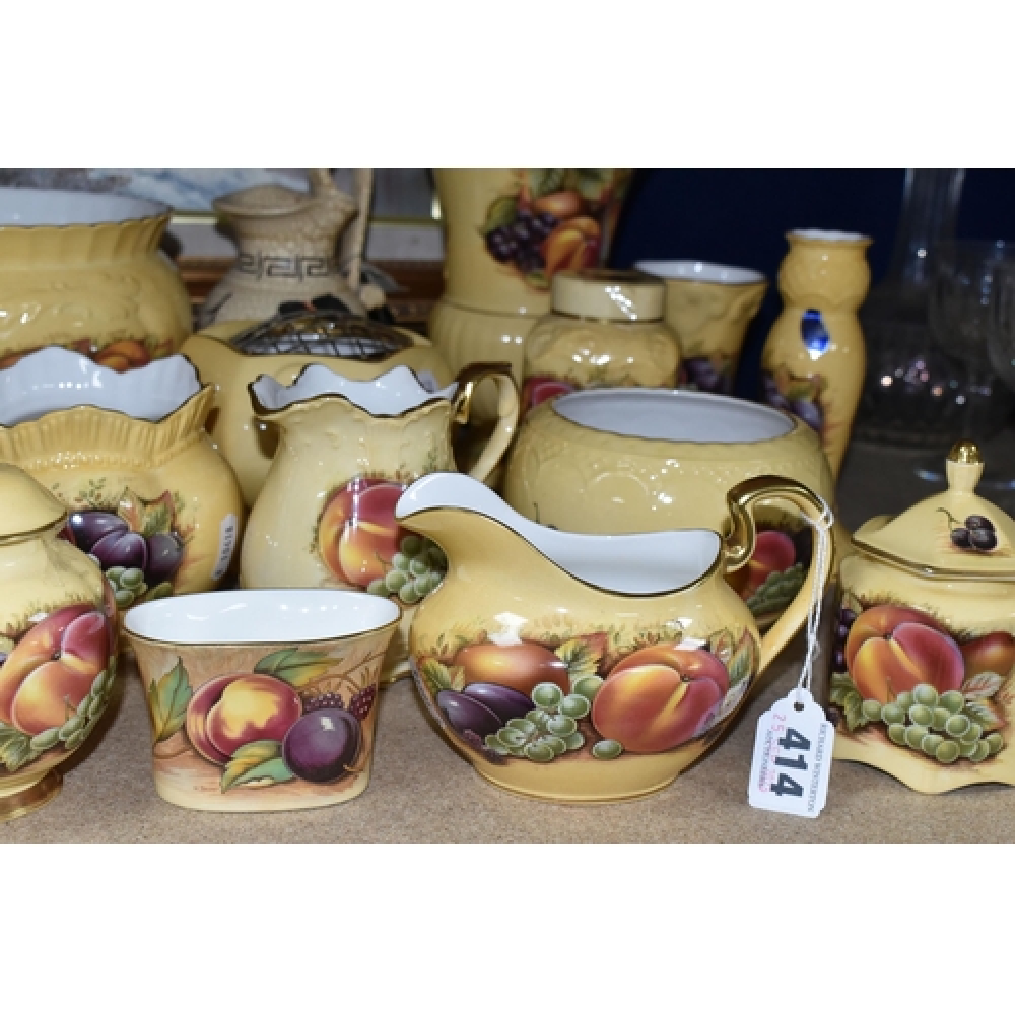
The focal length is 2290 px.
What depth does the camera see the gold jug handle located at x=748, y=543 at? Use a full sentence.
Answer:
The gold jug handle located at x=748, y=543 has a depth from the camera of 79.8 centimetres.
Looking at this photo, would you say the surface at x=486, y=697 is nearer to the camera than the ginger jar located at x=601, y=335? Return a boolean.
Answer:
true
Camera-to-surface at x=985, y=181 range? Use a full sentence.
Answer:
By my estimate, the surface at x=985, y=181 is 124.8 centimetres from the camera.
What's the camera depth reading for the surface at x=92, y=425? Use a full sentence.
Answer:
The camera is separated from the surface at x=92, y=425 by 84.1 centimetres.
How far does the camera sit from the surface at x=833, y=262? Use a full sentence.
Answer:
The surface at x=833, y=262 sits 101.6 centimetres from the camera.
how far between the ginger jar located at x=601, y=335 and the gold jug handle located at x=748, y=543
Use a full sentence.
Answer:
The segment joining the ginger jar located at x=601, y=335 and the gold jug handle located at x=748, y=543 has a length of 21.4 centimetres.
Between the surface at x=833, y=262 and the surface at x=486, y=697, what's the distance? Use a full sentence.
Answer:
The Euclidean distance from the surface at x=833, y=262 to the surface at x=486, y=697 measures 32.9 centimetres.
